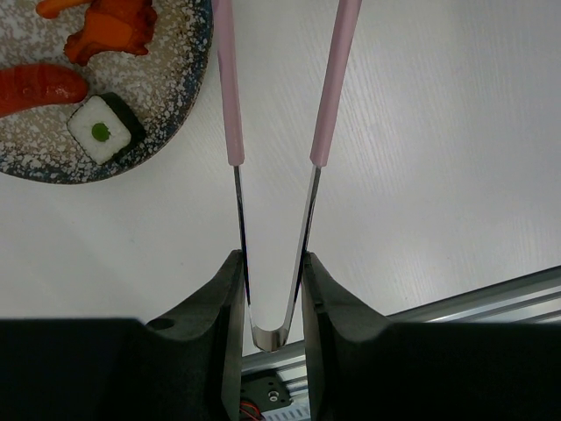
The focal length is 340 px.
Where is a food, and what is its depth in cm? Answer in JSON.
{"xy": [30, 85], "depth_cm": 23.3}
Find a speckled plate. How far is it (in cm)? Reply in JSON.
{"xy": [159, 83], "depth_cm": 25.6}
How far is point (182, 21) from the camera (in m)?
0.234
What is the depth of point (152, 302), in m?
0.378
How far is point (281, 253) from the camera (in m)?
0.344
